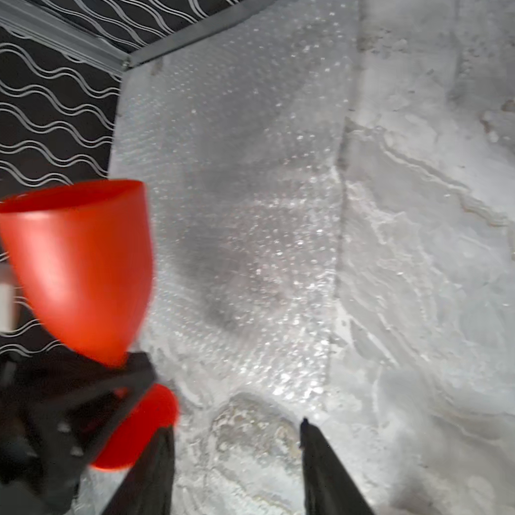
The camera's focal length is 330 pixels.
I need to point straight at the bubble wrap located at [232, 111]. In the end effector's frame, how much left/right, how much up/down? Go 0.4 in to the left and 2.5 in up.
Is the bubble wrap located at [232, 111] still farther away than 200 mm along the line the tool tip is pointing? Yes.
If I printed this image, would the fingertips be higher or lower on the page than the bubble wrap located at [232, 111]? The fingertips are lower in the image.
